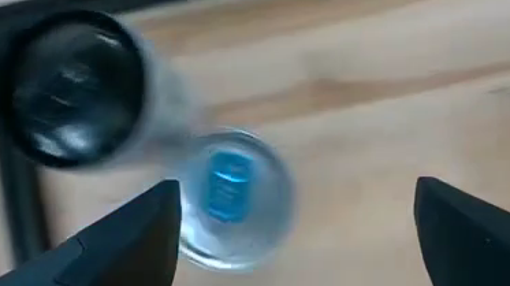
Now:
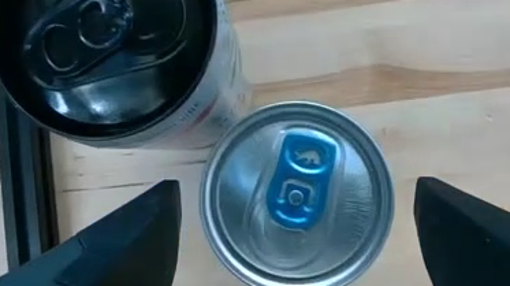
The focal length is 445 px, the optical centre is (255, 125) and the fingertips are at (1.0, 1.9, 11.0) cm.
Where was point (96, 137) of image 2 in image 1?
[75, 169]
